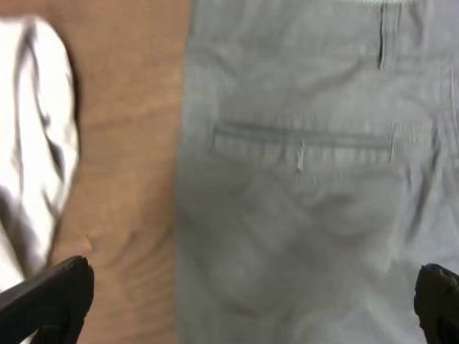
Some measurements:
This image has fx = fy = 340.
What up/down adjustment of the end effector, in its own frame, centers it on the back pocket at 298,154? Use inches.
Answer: Move 1.5 inches down.
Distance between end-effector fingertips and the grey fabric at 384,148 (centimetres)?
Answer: I'd put it at 18.5 centimetres.
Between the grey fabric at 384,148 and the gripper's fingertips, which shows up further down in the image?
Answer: The gripper's fingertips are further down in the image.
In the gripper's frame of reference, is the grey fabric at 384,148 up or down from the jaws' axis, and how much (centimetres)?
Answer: The gripper should go 3.3 centimetres down.
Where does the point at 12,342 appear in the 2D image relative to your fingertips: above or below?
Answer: The point at 12,342 appears below the fingertips in the 2D image.
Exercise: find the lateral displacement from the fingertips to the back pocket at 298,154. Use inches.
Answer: It comes to 1.3 inches to the right.
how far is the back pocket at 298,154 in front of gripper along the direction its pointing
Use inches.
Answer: 6.3 inches in the pointing direction.
